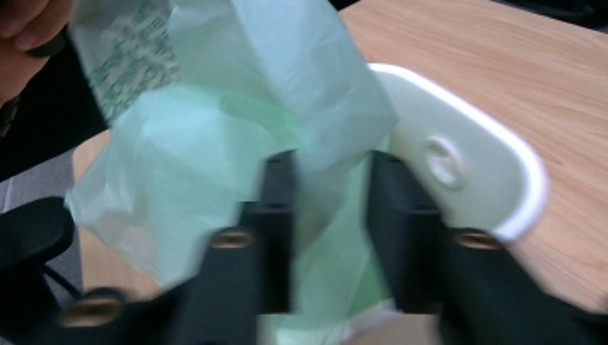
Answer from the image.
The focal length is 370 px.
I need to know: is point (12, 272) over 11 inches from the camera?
Yep.
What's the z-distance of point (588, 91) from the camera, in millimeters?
~361 millimeters.
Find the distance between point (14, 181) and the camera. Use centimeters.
~157.5 centimeters.
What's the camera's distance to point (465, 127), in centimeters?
~16.2 centimeters.
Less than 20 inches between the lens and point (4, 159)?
Nope.
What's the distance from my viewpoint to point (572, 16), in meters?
~1.374 meters.
